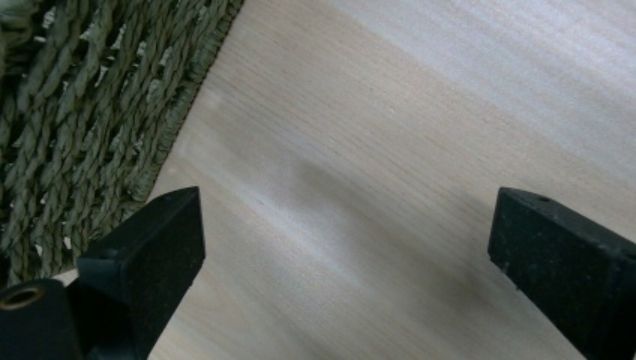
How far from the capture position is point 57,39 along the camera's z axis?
0.266ft

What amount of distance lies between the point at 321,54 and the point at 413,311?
10.6 centimetres

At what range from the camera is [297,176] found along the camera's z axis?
5.25 inches

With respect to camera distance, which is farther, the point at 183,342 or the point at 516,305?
the point at 183,342

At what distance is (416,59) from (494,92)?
0.094 ft

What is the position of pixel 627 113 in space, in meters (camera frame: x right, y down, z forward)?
(0.097, -0.021, 0.101)

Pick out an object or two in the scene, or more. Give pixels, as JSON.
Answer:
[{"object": "basket", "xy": [83, 128]}]

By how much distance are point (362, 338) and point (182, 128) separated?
0.391ft

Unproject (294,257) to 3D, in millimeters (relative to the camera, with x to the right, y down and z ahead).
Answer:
(-10, 33, 139)

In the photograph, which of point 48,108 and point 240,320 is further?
point 240,320

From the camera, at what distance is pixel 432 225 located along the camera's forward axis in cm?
12.2

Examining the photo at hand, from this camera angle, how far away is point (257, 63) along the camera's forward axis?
131 mm

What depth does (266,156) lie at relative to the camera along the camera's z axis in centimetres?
13.6

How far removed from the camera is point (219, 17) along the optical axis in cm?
12.2

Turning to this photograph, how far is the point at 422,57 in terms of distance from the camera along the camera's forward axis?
0.114m

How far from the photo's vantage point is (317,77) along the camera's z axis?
12.5 cm

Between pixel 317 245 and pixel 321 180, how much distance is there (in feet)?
0.089
